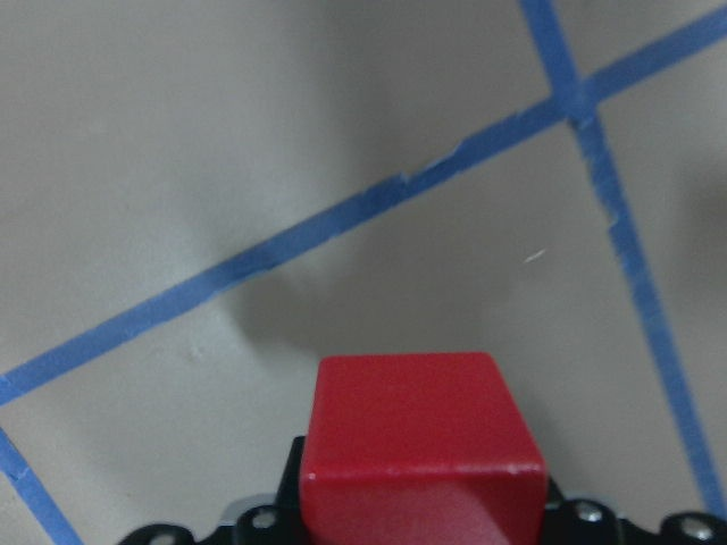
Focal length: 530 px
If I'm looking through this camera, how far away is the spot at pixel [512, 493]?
about 111 millimetres
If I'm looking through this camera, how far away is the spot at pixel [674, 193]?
about 204 millimetres
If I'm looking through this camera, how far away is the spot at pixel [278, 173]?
about 194 millimetres
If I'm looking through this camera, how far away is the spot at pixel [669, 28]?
about 190 millimetres
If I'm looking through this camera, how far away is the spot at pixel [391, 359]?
about 148 millimetres
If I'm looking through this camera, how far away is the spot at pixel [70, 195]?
about 191 millimetres
